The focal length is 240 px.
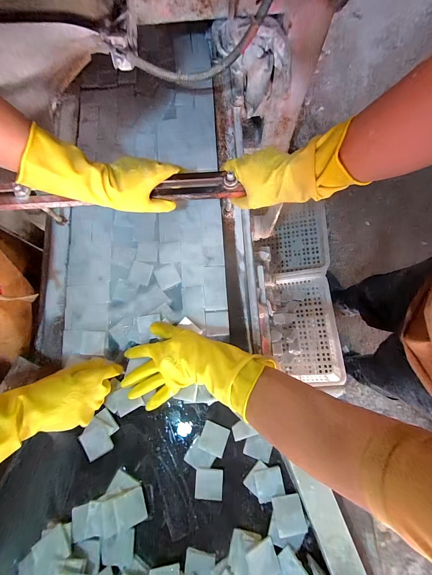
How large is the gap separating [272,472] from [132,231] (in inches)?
22.20

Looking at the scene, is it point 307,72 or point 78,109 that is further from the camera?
point 307,72

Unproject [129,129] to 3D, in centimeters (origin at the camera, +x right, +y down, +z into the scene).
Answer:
(-22.2, -40.6, 61.0)

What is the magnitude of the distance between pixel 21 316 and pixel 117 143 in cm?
46.2

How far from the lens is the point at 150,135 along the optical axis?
1.998ft

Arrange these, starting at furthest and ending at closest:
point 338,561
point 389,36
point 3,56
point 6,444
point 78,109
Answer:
point 389,36 → point 78,109 → point 3,56 → point 338,561 → point 6,444

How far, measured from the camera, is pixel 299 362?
1023mm

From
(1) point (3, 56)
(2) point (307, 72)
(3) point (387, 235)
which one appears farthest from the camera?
(3) point (387, 235)

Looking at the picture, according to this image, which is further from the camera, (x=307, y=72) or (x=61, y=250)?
(x=307, y=72)

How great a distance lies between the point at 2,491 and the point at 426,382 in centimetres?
80.1

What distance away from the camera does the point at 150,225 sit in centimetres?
54.9

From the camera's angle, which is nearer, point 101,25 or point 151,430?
point 151,430

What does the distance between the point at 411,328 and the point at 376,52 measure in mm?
2261

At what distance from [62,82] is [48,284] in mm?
511

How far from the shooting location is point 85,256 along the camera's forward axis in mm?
535

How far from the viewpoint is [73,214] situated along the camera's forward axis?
0.54m

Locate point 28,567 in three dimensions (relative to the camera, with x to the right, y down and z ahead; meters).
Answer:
(-0.296, 0.441, 0.375)

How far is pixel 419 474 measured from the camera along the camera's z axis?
180 mm

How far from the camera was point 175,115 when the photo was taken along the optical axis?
625 millimetres

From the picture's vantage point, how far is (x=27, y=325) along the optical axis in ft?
1.56

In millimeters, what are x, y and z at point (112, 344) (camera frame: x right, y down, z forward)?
(-218, 119, 500)

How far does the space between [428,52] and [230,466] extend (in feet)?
9.22

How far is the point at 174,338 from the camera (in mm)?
448
